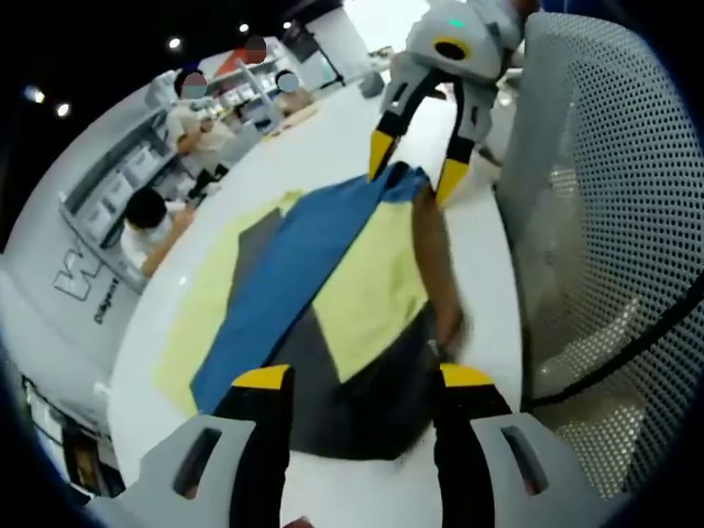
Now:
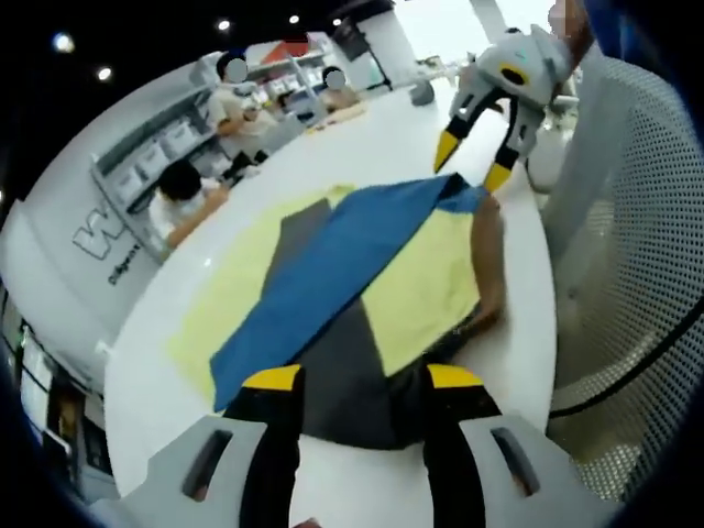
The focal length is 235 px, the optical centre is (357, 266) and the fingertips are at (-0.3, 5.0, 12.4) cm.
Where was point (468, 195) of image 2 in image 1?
[411, 182]
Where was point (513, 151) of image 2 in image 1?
[466, 140]
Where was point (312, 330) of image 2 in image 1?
[272, 343]
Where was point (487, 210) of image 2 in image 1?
[428, 197]
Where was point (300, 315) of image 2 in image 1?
[261, 329]
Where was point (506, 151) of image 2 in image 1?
[458, 142]
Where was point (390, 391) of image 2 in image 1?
[351, 398]
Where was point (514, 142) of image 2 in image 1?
[466, 129]
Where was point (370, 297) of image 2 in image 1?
[321, 304]
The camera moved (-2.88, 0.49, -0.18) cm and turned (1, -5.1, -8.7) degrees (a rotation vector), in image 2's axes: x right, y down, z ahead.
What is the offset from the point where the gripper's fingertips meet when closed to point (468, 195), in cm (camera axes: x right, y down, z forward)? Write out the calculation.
In image 1: (411, 182)
Lens distortion: too large to triangulate
Estimated depth ~ 22.0 cm
Right of the camera ~ 11.6 cm
Down from the camera ~ -7.5 cm
From the fingertips = (right, down, depth) - fingertips = (11.6, -7.5, 22.0) - (-0.3, 5.0, 12.4) = (11.9, -12.5, 9.6) cm
Between the fingers? no
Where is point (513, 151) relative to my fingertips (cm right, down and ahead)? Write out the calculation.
In image 1: (466, 140)
Lens distortion: too large to triangulate
Estimated depth ~ 17.6 cm
Right of the camera ~ 15.6 cm
Down from the camera ~ -11.6 cm
From the fingertips = (right, down, depth) - fingertips = (15.6, -11.6, 17.6) - (-0.3, 5.0, 12.4) = (15.9, -16.6, 5.2) cm
Between the fingers? no
